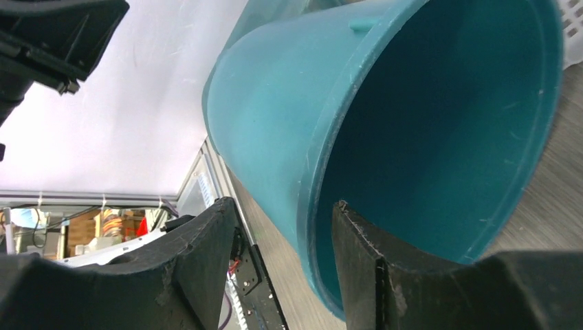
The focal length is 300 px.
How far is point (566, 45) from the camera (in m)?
0.248
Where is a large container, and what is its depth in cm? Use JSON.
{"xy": [337, 93], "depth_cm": 12.9}
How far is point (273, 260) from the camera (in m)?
0.533
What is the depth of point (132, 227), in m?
3.378
